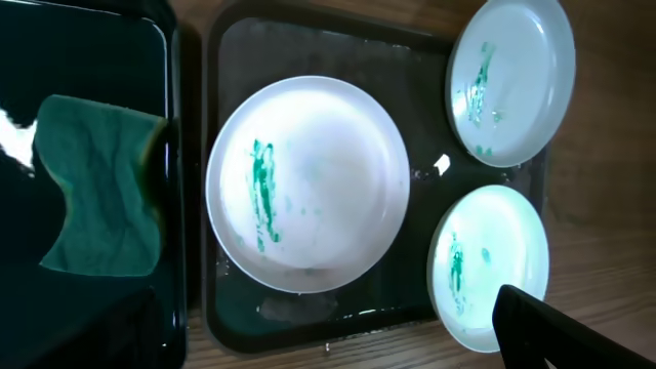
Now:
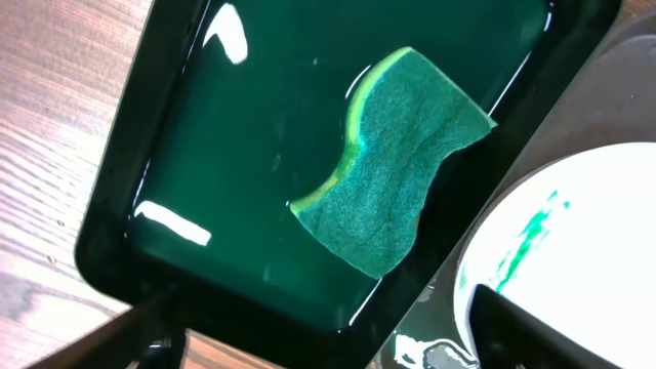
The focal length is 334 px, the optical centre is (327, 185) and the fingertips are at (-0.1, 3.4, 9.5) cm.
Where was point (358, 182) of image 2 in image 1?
[79, 211]
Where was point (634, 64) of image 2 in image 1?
[245, 40]
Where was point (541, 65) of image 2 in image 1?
[171, 63]
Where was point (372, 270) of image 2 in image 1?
[139, 270]
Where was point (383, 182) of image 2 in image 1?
[94, 200]
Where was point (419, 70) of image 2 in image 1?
[64, 107]
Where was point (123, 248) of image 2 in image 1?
out of view
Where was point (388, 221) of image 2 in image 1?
[129, 226]
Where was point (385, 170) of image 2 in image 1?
[89, 191]
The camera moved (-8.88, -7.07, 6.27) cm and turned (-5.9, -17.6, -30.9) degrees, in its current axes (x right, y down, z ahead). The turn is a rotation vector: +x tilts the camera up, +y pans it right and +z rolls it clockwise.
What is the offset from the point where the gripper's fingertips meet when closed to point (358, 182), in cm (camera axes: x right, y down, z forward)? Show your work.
In image 1: (79, 211)
Lens distortion: small
With the camera's turn undone = (79, 211) rotated by (5.9, 17.6, 30.9) degrees = (232, 88)
Parallax in x = 232 - 358 = -126 px
Pixels from centre = 232 - 327 = -95 px
Depth = (focal length · move right - pixels from centre · move ahead) / parallax = (334 · (-8.88) - (-95) · 6.27) / (-126) = (-2965.92 - (-595.65)) / (-126) = -2370.27 / (-126) = 18.8 cm
Right of the camera = (x - centre x) · depth / focal length = (358 - 327) · 18.8 / 334 = 1.7 cm
Down from the camera = (y - centre y) · depth / focal length = (182 - 185) · 18.8 / 334 = -0.2 cm
From the fingertips = (right, down, depth) - fingertips = (1.7, -0.2, 18.8) - (-0.1, 3.4, 9.5) = (1.8, -3.6, 9.3) cm
Between the fingers? no
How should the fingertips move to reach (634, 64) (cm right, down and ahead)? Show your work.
In image 1: (245, 40)
Lens distortion: small
With the camera's turn undone = (245, 40) rotated by (5.9, 17.6, 30.9) degrees = (444, 1)
Parallax in x = 444 - 634 = -190 px
Pixels from centre = 444 - 327 = 117 px
Depth = (focal length · move right - pixels from centre · move ahead) / parallax = (334 · (-8.88) - 117 · 6.27) / (-190) = (-2965.92 - 733.59) / (-190) = -3699.51 / (-190) = 19.5 cm
Right of the camera ≈ 18.2 cm
Down from the camera ≈ -7.2 cm
From the fingertips = (right, down, depth) - fingertips = (18.2, -7.2, 19.5) - (-0.1, 3.4, 9.5) = (18.3, -10.6, 10.0) cm
Between the fingers? no
